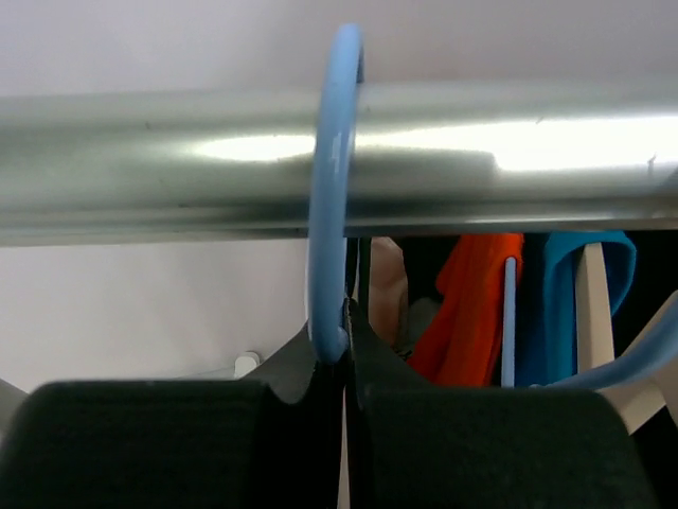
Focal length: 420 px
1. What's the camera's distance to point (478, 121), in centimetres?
Depth: 7.7 cm.
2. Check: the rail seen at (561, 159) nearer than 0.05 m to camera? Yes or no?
No.
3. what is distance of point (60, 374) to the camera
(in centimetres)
50.1 cm.
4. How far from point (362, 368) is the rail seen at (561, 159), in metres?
I'd say 0.057 m.
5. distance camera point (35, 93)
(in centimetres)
It's 24.6 cm away.
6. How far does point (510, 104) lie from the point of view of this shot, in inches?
The depth is 3.1 in.
